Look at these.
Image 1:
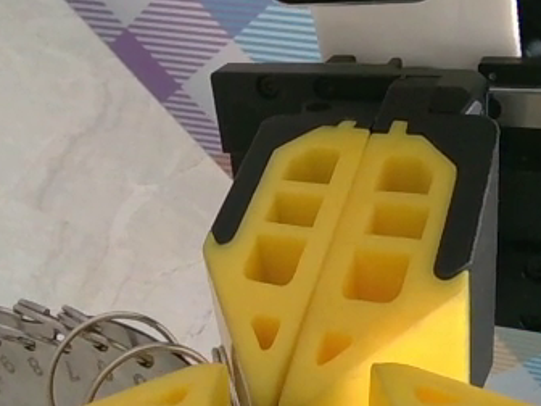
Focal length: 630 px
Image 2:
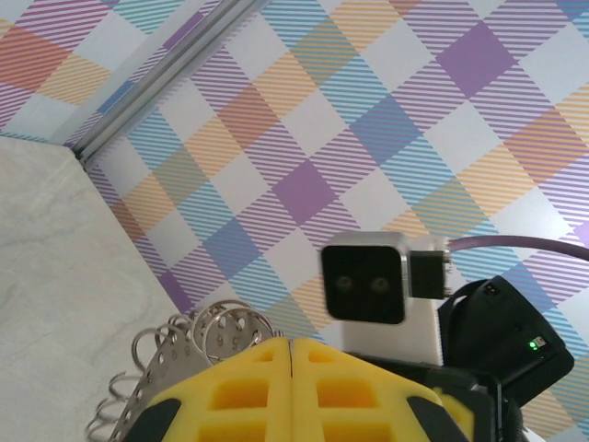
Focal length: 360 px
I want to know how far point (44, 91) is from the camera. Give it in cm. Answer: 55.5 centimetres
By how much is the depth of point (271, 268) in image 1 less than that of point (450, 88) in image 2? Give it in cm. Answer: 46.9 centimetres
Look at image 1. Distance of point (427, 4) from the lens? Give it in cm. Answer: 14.6 centimetres
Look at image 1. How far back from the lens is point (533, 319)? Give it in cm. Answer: 16.1 centimetres
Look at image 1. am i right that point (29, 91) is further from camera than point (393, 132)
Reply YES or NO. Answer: YES
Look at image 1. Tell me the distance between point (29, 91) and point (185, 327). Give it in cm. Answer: 23.6 centimetres
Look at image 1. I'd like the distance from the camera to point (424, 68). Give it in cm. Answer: 15.1 centimetres
